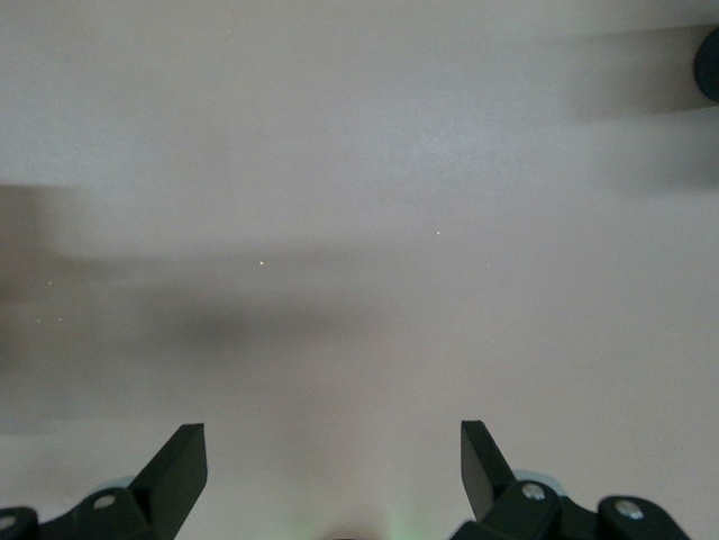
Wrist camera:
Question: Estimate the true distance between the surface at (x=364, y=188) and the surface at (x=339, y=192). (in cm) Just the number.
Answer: 3.3

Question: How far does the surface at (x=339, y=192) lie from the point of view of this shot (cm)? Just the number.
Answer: 57.9

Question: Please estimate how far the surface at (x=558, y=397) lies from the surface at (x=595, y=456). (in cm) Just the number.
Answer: 11.1

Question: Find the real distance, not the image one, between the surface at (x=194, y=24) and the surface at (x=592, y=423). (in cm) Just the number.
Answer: 76.8

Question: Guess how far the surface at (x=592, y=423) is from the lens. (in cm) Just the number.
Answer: 62.5

